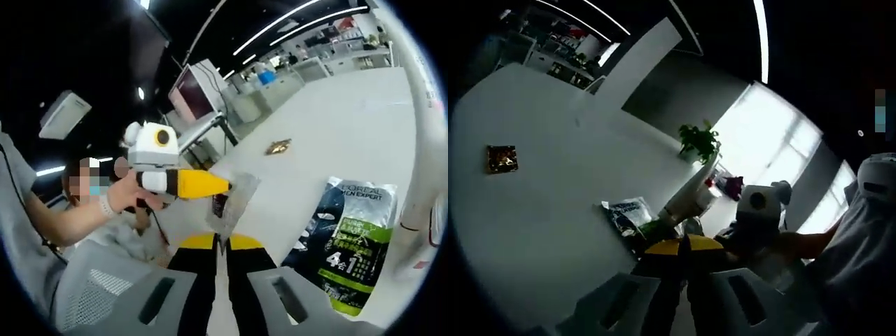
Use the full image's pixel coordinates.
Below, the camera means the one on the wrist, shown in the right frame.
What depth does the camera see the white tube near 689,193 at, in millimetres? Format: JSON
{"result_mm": 281}
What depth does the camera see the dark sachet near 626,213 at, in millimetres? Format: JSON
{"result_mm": 248}
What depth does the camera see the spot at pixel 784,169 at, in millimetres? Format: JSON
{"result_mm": 2068}
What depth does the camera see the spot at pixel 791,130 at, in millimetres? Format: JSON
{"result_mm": 2026}
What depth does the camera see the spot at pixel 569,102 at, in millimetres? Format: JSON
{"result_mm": 436}
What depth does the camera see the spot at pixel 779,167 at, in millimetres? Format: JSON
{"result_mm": 2110}
